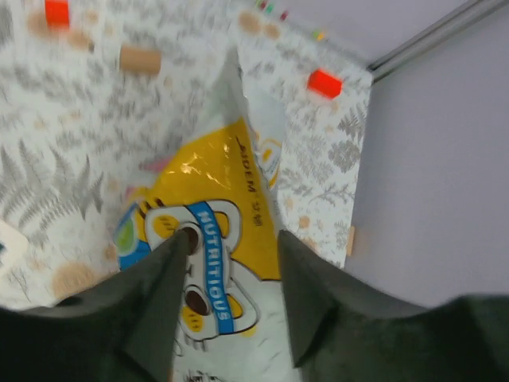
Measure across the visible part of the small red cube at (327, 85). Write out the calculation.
Physical size ≈ 5.6 cm
Edge pixels: (309, 76), (340, 91)
Size in the image = sqrt((340 - 309)^2 + (91 - 76)^2) = 34 px
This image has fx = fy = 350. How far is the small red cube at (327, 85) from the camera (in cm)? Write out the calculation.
Depth = focal length * physical size / size in the image = 350 * 5.6 / 34 = 57.6 cm
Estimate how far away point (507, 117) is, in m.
0.412
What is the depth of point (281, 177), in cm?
52.1
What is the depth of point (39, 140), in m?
0.402
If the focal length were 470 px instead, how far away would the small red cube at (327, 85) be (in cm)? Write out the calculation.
Depth = focal length * physical size / size in the image = 470 * 5.6 / 34 = 77.4 cm
